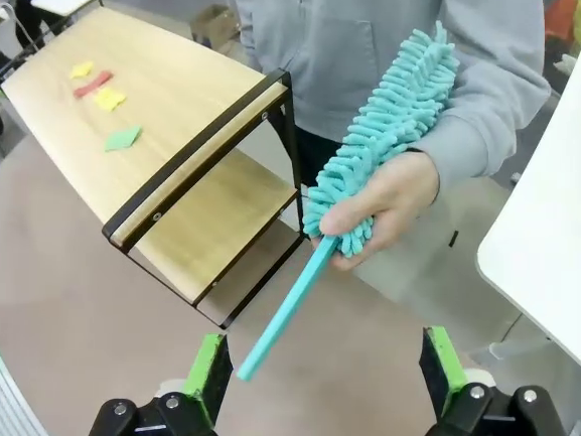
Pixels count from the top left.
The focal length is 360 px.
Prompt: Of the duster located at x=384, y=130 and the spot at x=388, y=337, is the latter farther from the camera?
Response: yes

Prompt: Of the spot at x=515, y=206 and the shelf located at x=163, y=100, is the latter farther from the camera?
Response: no

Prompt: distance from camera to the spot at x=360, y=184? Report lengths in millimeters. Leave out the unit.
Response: 316

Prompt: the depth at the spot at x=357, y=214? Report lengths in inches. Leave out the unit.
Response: 11.5

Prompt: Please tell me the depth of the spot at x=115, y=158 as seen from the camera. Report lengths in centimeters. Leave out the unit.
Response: 29.5

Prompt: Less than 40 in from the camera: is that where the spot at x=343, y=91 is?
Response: yes

